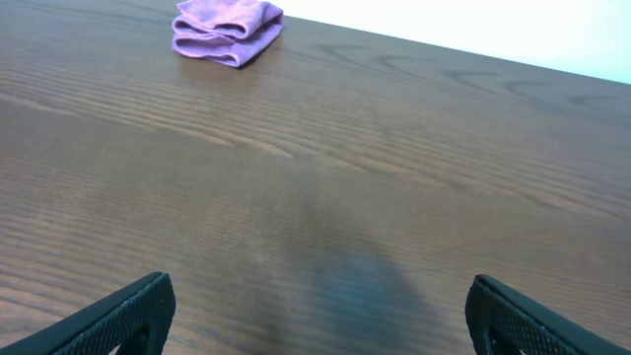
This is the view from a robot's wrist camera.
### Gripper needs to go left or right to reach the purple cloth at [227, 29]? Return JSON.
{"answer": "left"}

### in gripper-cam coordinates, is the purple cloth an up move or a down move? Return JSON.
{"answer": "up"}

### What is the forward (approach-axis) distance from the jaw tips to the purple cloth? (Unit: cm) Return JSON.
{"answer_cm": 37.5}

